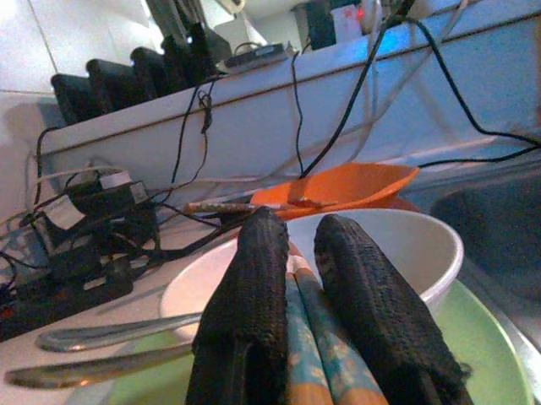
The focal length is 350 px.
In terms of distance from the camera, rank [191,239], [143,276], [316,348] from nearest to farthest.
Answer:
1. [316,348]
2. [143,276]
3. [191,239]

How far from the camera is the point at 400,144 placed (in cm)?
55.3

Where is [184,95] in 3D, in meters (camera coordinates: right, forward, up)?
(-0.146, 0.579, 0.179)

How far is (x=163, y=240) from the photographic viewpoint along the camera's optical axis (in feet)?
1.912

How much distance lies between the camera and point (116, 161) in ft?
2.151

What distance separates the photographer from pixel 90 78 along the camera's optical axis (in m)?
0.647

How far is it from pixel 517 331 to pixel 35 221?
660 mm

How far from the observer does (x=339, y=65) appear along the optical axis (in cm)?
52.2

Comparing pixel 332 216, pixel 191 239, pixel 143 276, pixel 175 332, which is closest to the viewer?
pixel 332 216

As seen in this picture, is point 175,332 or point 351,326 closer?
point 351,326

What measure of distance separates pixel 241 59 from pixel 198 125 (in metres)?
0.141

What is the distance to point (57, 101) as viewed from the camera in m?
0.746

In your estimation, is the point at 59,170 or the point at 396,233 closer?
the point at 396,233

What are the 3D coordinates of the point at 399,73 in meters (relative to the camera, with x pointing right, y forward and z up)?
(0.195, 0.517, 0.194)

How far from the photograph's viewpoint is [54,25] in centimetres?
79.4

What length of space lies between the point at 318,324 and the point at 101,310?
1.294 ft

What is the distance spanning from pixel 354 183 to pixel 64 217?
0.445 metres

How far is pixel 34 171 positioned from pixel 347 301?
76.1cm

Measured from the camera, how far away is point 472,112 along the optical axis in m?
0.516

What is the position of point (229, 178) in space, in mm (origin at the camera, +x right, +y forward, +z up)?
(-74, 609, 41)

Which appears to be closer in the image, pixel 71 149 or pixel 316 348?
pixel 316 348

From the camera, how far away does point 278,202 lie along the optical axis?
0.457 m

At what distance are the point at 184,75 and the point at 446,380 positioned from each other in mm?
676
